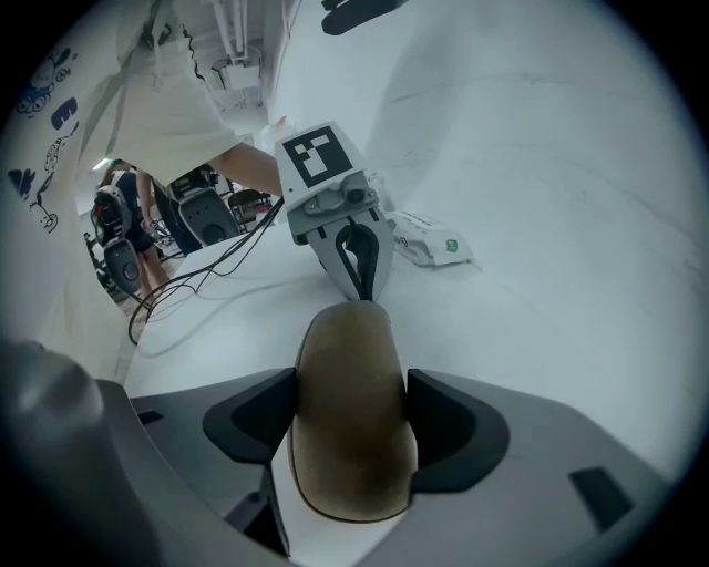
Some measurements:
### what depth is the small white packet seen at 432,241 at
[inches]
9.4 inches.

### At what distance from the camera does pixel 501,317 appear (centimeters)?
17.8 centimeters.

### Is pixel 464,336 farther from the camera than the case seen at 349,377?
Yes.

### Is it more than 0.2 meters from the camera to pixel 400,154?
Yes.

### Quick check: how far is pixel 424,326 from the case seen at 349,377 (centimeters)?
12.1 centimeters.

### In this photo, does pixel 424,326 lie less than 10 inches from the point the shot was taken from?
Yes.

